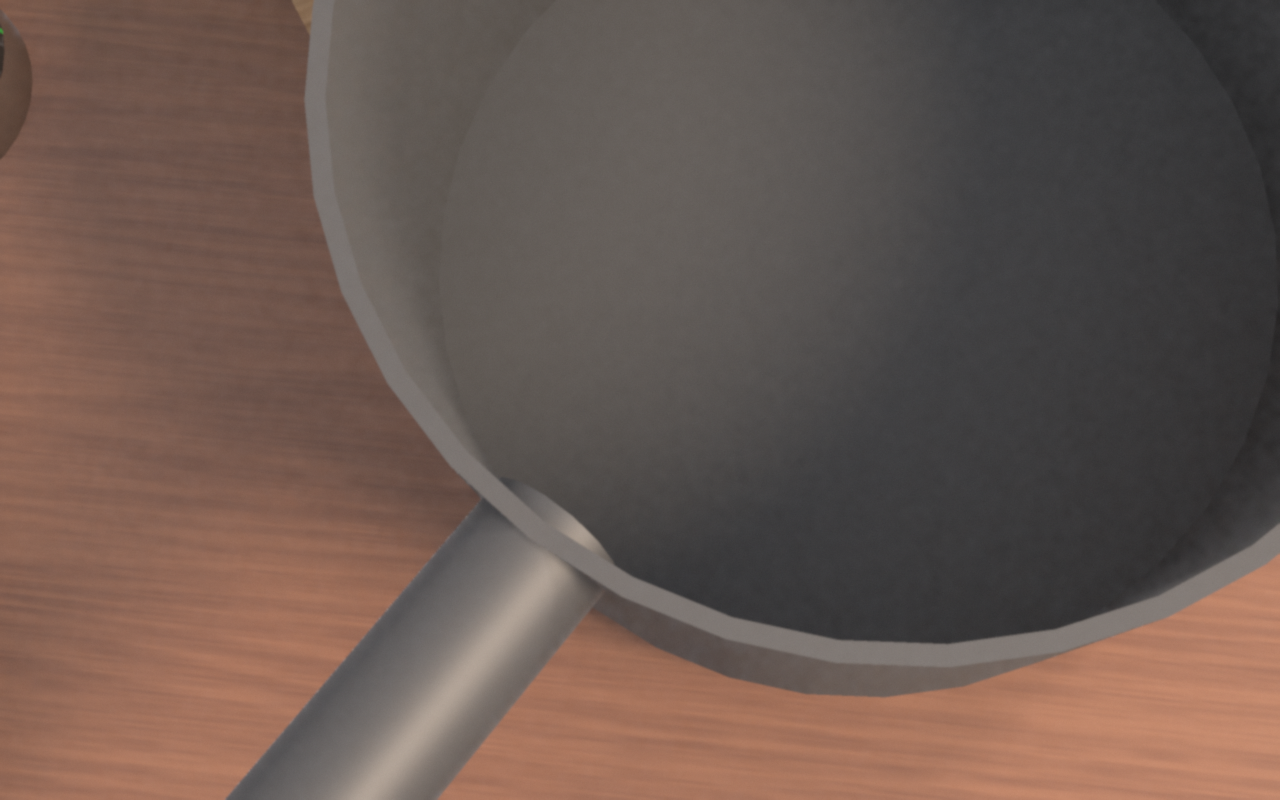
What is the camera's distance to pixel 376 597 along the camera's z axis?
0.34 meters

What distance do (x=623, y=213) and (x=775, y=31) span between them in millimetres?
48

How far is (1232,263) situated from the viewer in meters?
0.34

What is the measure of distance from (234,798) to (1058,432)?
0.17 metres

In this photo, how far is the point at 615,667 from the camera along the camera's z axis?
335mm

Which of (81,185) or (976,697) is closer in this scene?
(976,697)

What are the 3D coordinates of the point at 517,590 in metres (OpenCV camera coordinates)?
(-0.016, 0.025, 0.243)

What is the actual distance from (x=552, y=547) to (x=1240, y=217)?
0.17 metres

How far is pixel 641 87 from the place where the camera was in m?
0.36

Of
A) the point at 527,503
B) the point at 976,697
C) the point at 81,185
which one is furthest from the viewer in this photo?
the point at 81,185

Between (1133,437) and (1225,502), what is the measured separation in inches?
0.99

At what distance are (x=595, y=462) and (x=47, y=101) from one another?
13.4 centimetres

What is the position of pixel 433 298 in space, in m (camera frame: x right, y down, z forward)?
(-0.038, -0.019, 0.339)

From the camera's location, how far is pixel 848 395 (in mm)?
341

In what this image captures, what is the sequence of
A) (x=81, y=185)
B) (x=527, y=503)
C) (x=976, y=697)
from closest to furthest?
(x=527, y=503) → (x=976, y=697) → (x=81, y=185)

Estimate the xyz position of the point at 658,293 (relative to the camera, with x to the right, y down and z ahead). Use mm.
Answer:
(4, -20, 347)

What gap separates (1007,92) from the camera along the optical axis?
0.35 meters

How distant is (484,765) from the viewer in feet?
1.09

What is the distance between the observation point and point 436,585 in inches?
9.61

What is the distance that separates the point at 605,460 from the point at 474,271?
0.148ft

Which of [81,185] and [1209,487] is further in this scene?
[81,185]

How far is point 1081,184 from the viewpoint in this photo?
1.143 feet
